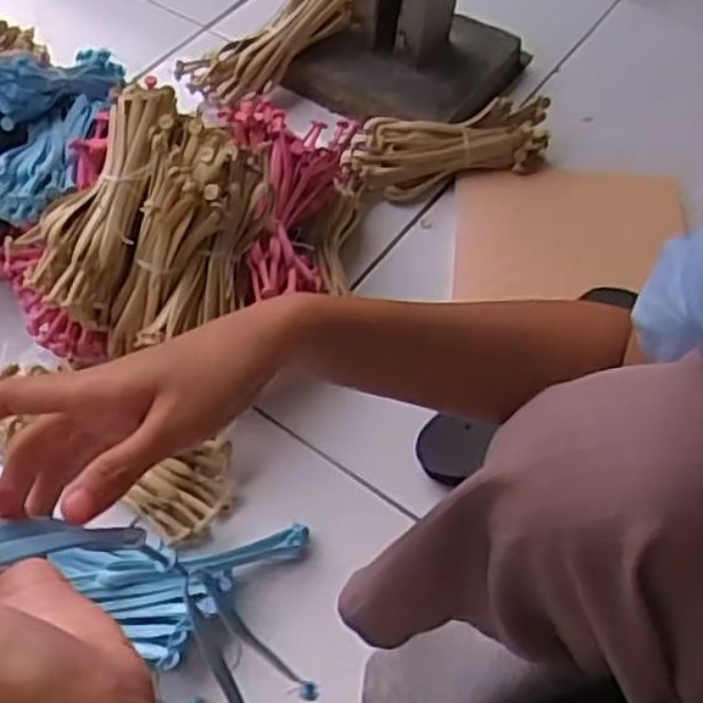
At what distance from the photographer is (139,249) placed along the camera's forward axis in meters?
0.66

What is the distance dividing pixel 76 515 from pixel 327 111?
28.84 inches

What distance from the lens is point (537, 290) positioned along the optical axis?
0.91 metres

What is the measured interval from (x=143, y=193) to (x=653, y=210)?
54.0 centimetres

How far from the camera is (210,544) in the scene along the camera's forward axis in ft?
2.21

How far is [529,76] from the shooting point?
3.206 feet

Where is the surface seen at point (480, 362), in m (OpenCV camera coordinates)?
(0.061, 0.005, 0.401)

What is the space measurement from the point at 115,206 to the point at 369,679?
1.356 ft

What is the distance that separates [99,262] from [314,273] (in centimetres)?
19.3

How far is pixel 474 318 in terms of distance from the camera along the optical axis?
399mm

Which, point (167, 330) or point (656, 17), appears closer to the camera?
point (167, 330)

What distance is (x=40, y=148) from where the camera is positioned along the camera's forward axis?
28.45 inches

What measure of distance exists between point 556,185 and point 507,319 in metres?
0.54

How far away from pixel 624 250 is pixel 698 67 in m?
0.26

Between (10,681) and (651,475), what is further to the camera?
(651,475)

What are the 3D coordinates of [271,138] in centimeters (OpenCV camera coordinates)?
(-7.3, -19.4, 75.1)

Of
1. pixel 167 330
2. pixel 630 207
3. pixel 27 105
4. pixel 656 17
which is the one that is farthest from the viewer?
pixel 656 17

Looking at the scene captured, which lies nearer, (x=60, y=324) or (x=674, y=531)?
(x=674, y=531)

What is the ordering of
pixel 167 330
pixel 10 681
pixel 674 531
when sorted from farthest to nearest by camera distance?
pixel 167 330
pixel 674 531
pixel 10 681

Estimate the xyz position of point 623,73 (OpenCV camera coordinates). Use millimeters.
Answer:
(319, -328, 1002)

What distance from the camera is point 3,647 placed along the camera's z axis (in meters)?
0.25

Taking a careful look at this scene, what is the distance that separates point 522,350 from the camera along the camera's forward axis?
15.98 inches

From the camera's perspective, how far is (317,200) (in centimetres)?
78.1
